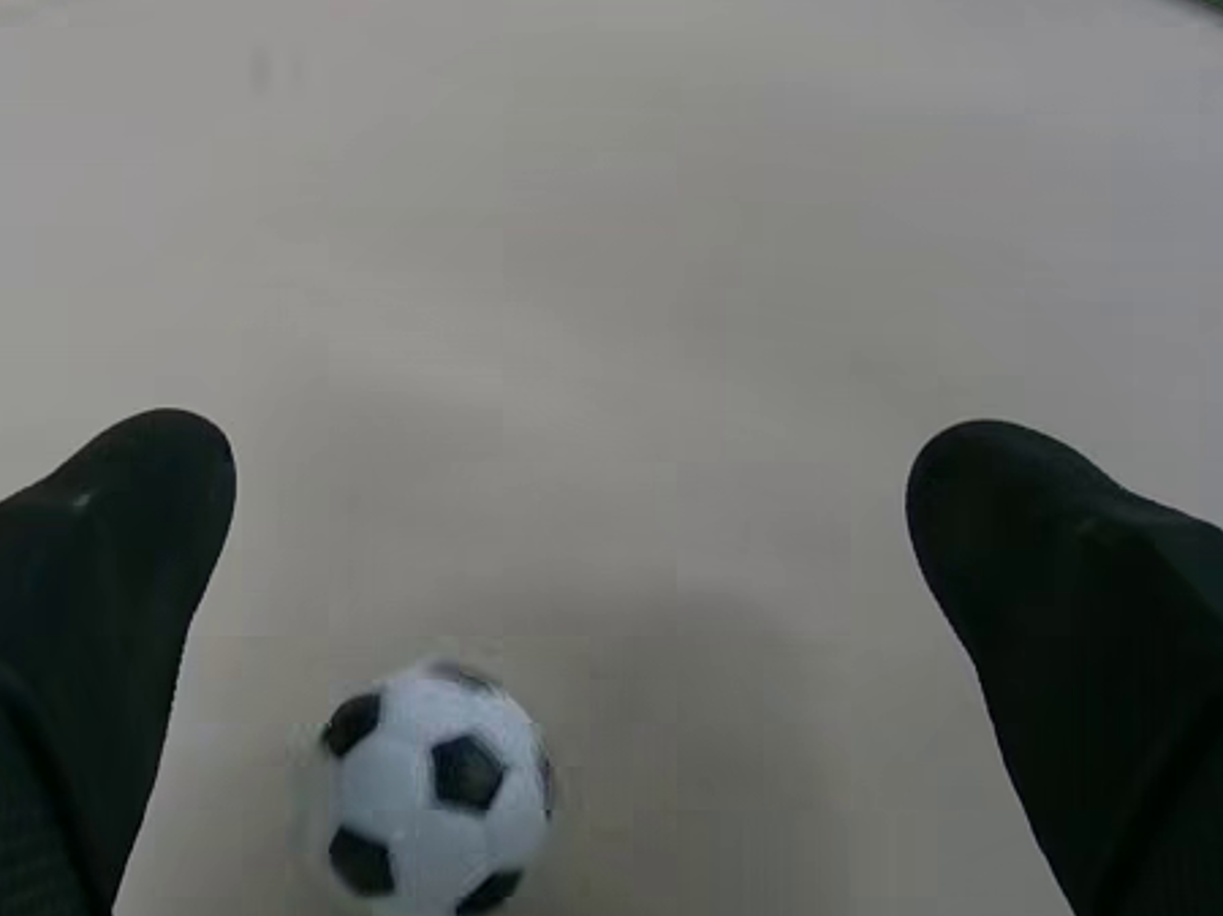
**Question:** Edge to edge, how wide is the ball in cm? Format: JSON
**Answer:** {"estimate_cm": 2}

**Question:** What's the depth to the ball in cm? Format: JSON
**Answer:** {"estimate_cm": 9}

